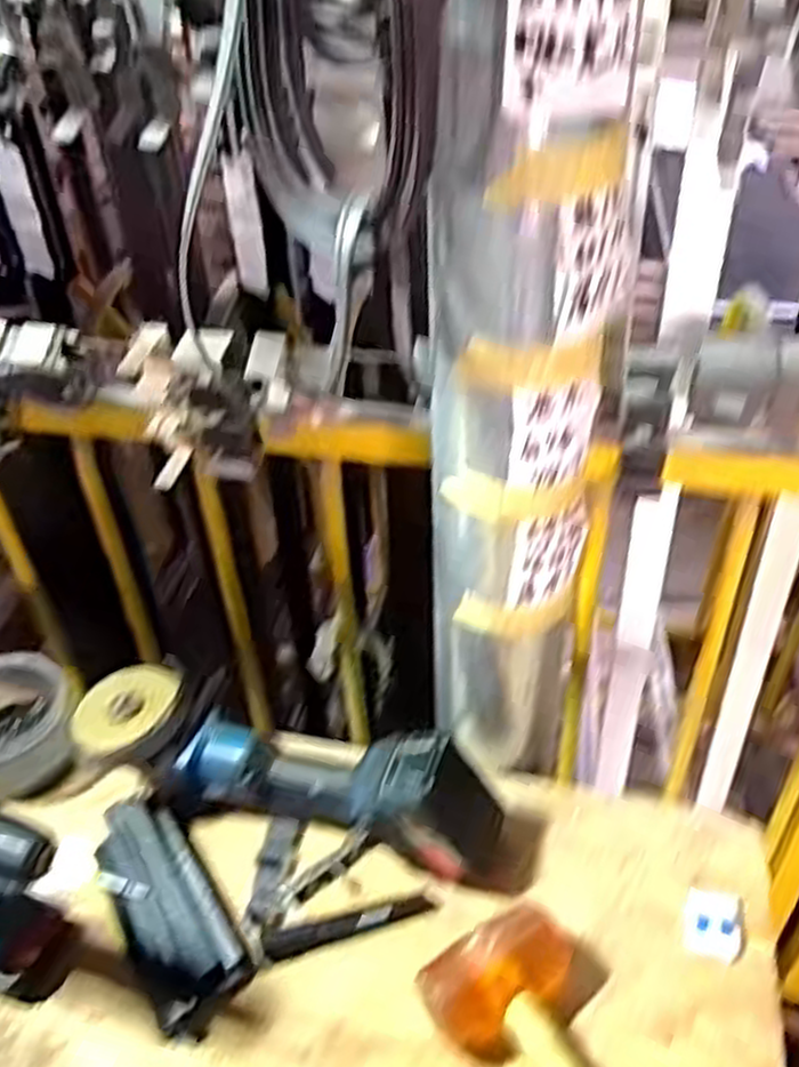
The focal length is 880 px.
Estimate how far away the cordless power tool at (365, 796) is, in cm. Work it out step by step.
Opposite edges: (185, 744), (503, 830)
True span across the view ≈ 28.3 cm
Span in pixels = √((503 - 185)² + (830 - 744)²) = 329 px
Distance from the camera = focal length · true span / span in pixels = 880 · 28.3 / 329 = 75.7 cm
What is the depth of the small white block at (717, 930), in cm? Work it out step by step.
Opposite edges: (713, 889), (713, 959)
True span across the view ≈ 5.6 cm
Span in pixels = 959 - 889 = 70 px
Distance from the camera = focal length · true span / span in pixels = 880 · 5.6 / 70 = 70.4 cm
